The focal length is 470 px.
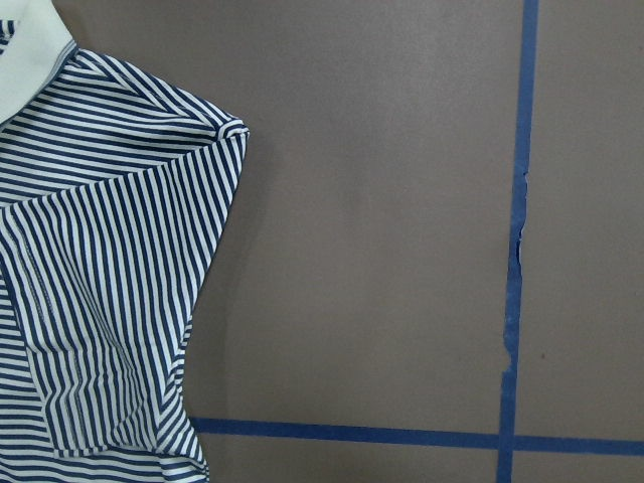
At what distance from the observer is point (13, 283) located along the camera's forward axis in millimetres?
295

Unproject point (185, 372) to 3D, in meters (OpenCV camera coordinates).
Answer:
(-0.090, 0.086, 0.303)

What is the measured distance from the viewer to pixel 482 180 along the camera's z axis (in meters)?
0.31

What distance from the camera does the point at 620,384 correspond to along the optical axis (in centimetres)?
30.8

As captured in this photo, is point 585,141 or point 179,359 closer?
point 179,359

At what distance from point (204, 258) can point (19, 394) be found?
0.473ft

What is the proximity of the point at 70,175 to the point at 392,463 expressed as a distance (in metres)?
0.28

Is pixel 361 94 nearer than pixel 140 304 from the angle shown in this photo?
No

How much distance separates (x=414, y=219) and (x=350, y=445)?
15.2 cm

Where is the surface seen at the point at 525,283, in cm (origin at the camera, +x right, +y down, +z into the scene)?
(13.4, 2.9, 30.8)

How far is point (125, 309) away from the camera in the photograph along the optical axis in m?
0.29

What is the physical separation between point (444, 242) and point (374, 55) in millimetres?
132

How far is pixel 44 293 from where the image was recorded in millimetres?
295

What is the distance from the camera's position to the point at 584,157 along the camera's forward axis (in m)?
0.31

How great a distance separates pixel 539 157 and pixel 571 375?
146mm

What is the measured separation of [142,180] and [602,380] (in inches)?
12.97

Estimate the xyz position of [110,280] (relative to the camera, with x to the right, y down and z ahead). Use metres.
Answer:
(-0.134, 0.025, 0.292)

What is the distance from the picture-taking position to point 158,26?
30.9 centimetres

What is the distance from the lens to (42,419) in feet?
0.95

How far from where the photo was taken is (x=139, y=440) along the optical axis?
0.939 ft
